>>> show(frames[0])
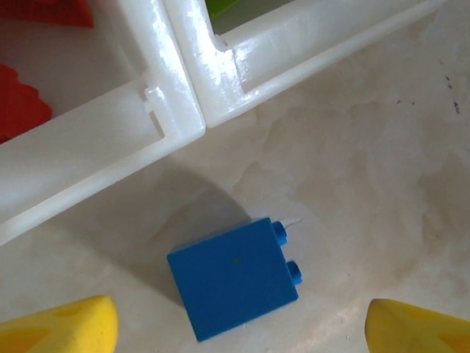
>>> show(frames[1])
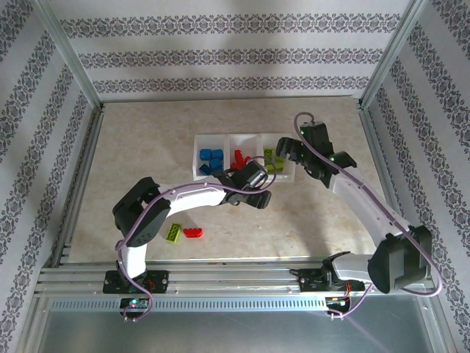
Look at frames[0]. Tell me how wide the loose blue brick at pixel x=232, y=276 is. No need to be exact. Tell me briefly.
That'd be about 0.04m.

